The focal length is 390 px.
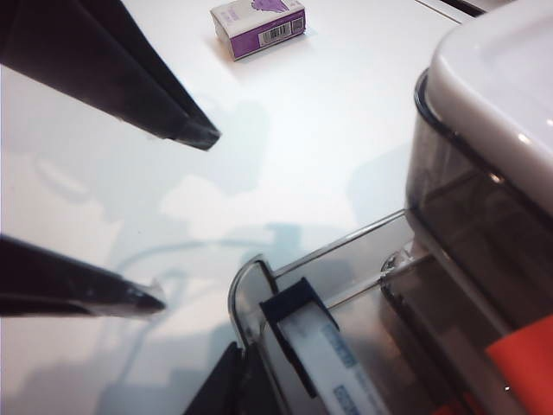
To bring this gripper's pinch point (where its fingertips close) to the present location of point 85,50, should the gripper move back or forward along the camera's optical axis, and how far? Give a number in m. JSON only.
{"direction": "forward", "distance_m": 0.022}

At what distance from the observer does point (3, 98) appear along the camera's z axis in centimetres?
38.9

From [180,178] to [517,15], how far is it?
242 millimetres

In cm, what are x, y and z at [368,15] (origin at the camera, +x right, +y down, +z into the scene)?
(8.3, -18.3, 37.9)

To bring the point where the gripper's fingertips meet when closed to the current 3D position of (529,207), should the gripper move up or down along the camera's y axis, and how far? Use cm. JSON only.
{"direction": "up", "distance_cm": 3.7}

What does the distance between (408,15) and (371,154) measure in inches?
6.90

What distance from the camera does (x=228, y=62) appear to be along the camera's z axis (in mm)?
368

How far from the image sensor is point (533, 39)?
8.8 cm

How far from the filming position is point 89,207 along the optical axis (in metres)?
0.29

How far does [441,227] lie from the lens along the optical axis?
0.11 m

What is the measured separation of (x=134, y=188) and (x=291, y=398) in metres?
0.19

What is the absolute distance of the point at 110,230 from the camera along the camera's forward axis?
276 millimetres

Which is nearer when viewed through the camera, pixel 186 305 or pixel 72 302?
pixel 72 302

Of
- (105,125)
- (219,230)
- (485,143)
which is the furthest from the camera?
(105,125)

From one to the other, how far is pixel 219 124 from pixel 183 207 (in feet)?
0.27

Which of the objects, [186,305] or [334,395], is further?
[186,305]

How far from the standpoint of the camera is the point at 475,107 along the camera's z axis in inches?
3.14

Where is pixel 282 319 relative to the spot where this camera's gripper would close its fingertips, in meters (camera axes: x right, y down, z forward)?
(0.009, 0.000, 0.032)

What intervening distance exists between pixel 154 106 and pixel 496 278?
0.11 meters

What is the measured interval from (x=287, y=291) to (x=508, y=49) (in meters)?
0.09

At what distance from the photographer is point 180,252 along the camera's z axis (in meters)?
0.26

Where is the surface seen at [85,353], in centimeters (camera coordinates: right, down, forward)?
(-11.3, 8.5, 22.8)

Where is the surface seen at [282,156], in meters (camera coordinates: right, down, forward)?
(0.001, -0.038, 0.293)

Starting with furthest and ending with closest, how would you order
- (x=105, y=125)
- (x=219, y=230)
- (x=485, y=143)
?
(x=105, y=125) → (x=219, y=230) → (x=485, y=143)

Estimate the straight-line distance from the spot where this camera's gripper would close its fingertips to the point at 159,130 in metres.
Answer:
0.08

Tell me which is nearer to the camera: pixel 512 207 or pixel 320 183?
pixel 512 207

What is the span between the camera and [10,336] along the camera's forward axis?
0.24 meters
